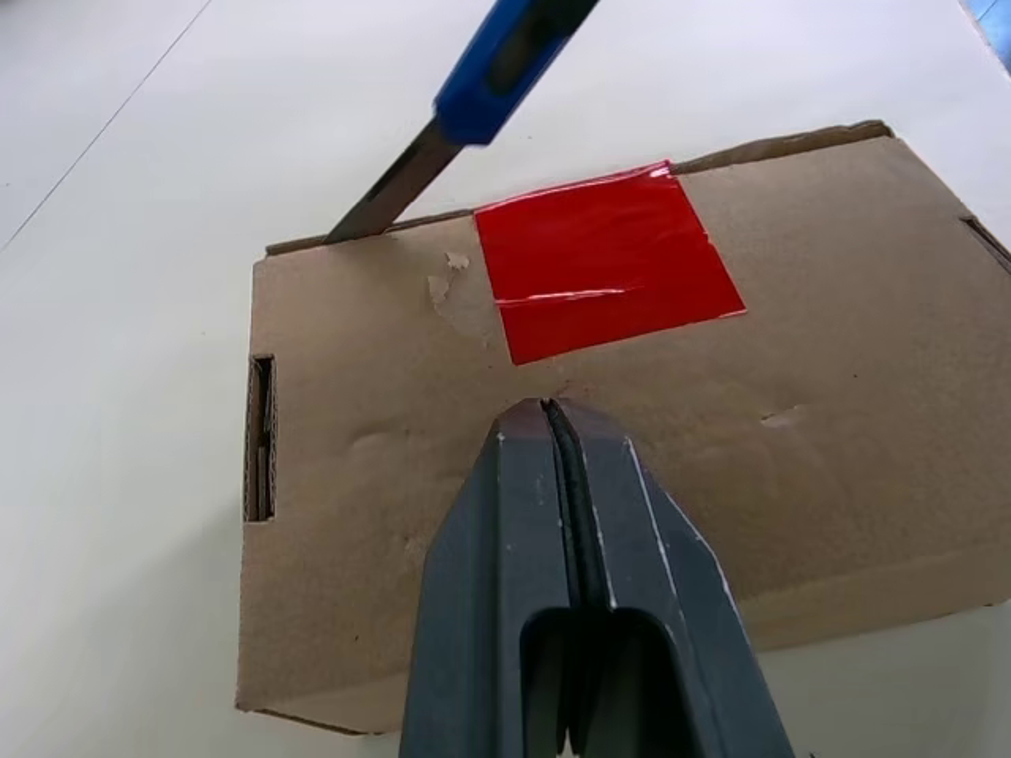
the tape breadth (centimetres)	4
